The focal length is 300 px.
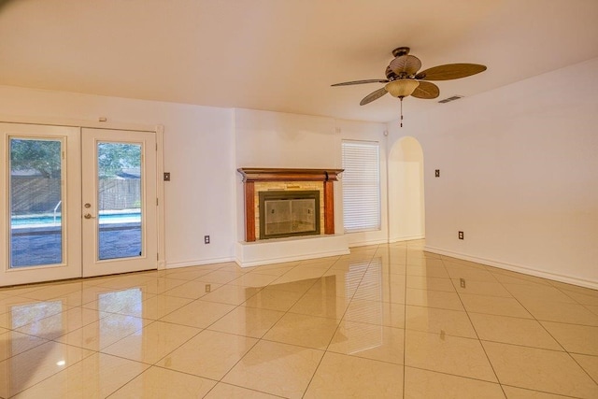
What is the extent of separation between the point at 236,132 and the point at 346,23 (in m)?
2.70

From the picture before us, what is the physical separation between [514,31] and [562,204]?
84.0 inches

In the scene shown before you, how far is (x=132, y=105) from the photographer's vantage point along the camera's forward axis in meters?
4.25

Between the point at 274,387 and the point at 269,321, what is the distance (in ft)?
2.84

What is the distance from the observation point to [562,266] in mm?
3529

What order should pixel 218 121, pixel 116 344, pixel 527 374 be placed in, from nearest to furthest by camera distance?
pixel 527 374 → pixel 116 344 → pixel 218 121

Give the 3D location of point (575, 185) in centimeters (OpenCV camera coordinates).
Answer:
(315, -16, 340)

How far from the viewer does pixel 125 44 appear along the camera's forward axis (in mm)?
2748

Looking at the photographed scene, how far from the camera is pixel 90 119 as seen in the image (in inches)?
159

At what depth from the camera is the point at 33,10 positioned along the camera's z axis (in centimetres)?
224

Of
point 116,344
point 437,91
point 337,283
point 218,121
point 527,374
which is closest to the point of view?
point 527,374

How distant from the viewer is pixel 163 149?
442 centimetres

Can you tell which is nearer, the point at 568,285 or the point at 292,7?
the point at 292,7

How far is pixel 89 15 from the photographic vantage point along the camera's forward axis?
231 cm

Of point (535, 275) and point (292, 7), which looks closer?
point (292, 7)

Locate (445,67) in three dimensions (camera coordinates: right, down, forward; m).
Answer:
(1.24, -1.12, 2.52)

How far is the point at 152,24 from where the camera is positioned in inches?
96.6

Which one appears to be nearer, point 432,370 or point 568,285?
point 432,370

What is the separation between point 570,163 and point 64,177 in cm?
623

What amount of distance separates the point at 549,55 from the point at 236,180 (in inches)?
164

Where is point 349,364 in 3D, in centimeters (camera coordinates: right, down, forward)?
(33, 106, 192)

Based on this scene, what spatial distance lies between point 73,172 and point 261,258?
9.13 feet

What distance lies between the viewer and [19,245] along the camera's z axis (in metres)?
3.75
